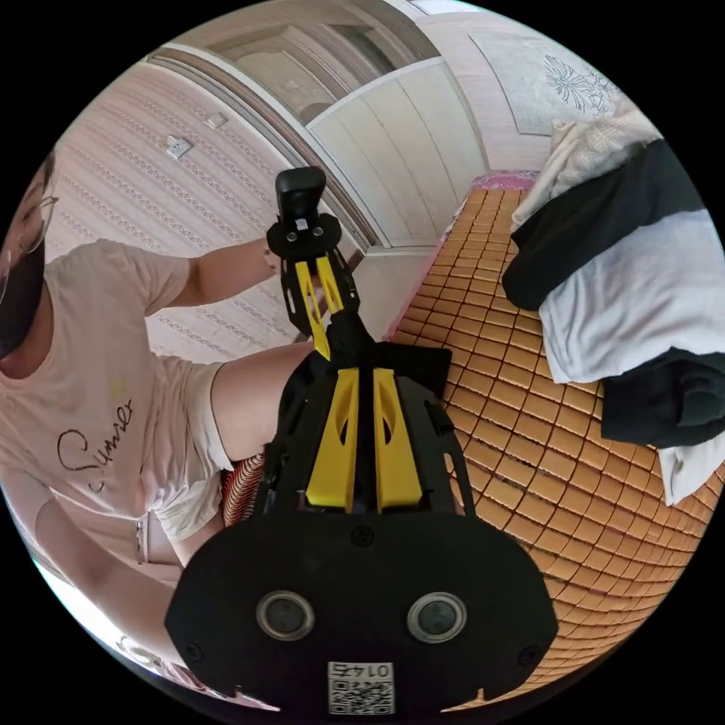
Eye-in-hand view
* **the spot at pixel column 448, row 343 depth from viewpoint:** 363 mm.
* **the spot at pixel column 302, row 289 depth from viewpoint:** 192 mm.
* **the spot at pixel column 412, row 503 to the spot at pixel column 306, row 228 dist:** 256 mm.
* **Distance (the spot at pixel column 322, row 543, the spot at pixel column 302, row 289):** 199 mm.
* **nearer the camera, the spot at pixel column 306, row 228 or the spot at pixel column 412, row 503:** The spot at pixel column 412, row 503.
* **the spot at pixel column 322, row 543 depth:** 42 mm.
* **camera range to the spot at pixel column 447, row 553:** 39 mm.
